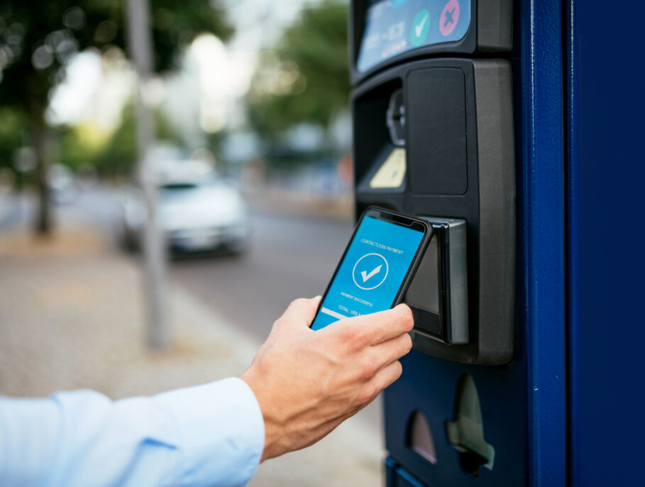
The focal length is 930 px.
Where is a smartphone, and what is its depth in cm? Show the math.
Pixel: (374, 266)
Opposite edges: (318, 329), (414, 218)
Apparent span = √((414 - 318)² + (329 - 218)²) = 147 px
True span ≈ 14.6 cm
Depth = focal length × true span / apparent span = 930 × 14.6 / 147 = 92.4 cm
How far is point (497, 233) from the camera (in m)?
0.932
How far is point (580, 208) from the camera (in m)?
0.912
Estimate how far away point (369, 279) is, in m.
0.935
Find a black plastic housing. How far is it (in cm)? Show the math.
Pixel: (452, 179)
Opposite edges: (422, 60), (499, 363)
Apparent span = √((499 - 422)² + (363 - 60)²) = 313 px
True span ≈ 31.5 cm
Depth = focal length × true span / apparent span = 930 × 31.5 / 313 = 93.6 cm
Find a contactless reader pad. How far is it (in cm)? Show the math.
Pixel: (441, 285)
Opposite edges: (438, 340), (445, 219)
Apparent span = √((445 - 438)² + (340 - 219)²) = 121 px
True span ≈ 12.3 cm
Depth = focal length × true span / apparent span = 930 × 12.3 / 121 = 94.5 cm
